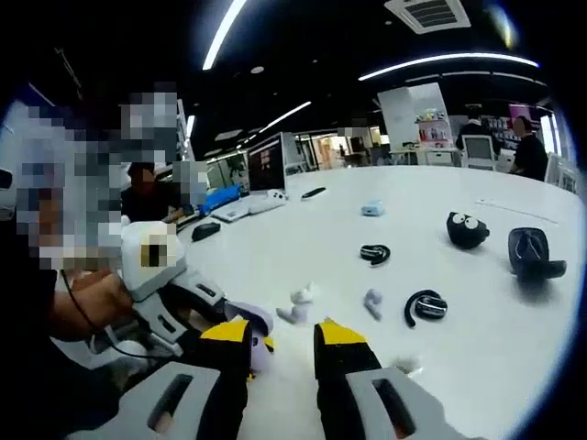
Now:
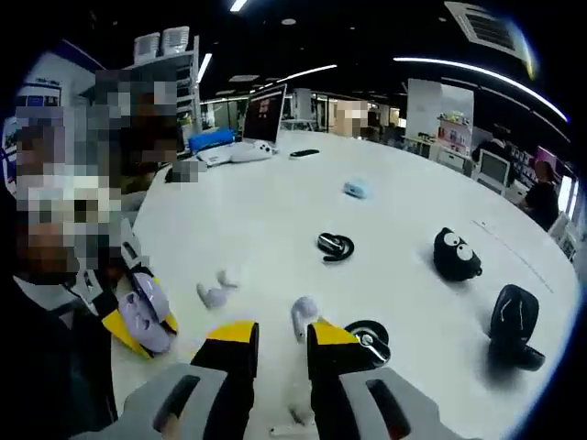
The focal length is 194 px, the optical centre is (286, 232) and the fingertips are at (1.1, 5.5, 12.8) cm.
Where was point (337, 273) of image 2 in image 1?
[385, 270]
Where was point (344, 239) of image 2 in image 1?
[380, 246]
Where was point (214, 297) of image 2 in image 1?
[297, 313]
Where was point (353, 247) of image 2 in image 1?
[389, 250]
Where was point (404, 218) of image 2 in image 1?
[417, 219]
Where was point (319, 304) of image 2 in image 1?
[382, 292]
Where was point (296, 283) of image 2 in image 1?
[358, 285]
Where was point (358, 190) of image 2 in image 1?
[373, 210]
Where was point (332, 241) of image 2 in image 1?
[372, 250]
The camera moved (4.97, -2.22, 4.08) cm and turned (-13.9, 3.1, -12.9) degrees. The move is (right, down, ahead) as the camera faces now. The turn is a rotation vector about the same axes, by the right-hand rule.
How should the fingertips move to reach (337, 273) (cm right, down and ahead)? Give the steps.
Same point in image 1: (385, 270)
Lens distortion: too large to triangulate
Estimated depth ≈ 18.0 cm
Right of the camera ≈ 5.0 cm
Down from the camera ≈ 4.0 cm
Offset = (right, down, depth) − fingertips = (5.0, 4.0, 18.0) − (1.1, 5.5, 12.8) = (3.9, -1.5, 5.2) cm
Would the fingertips close on that exact spot? no
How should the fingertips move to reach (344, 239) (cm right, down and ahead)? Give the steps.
Same point in image 1: (380, 246)
Lens distortion: too large to triangulate
Estimated depth ≈ 21.3 cm
Right of the camera ≈ 6.6 cm
Down from the camera ≈ 0.9 cm
Offset = (right, down, depth) − fingertips = (6.6, 0.9, 21.3) − (1.1, 5.5, 12.8) = (5.5, -4.6, 8.5) cm
Would the fingertips close on that exact spot? no
